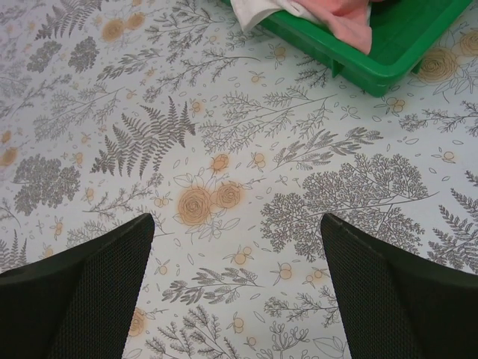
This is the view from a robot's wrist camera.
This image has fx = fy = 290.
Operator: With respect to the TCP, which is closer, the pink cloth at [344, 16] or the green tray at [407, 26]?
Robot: The pink cloth
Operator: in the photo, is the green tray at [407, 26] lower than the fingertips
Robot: No
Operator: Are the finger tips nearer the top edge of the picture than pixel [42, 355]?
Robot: Yes
